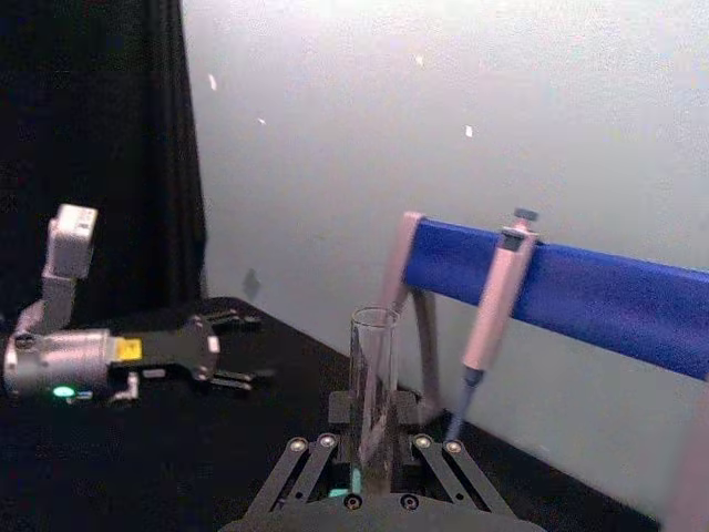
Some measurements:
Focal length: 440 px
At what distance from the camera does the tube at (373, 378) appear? 0.141 m
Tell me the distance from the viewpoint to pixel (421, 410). 0.562 m
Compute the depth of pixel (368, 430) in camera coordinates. 0.142 m
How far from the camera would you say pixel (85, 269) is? 0.324 m
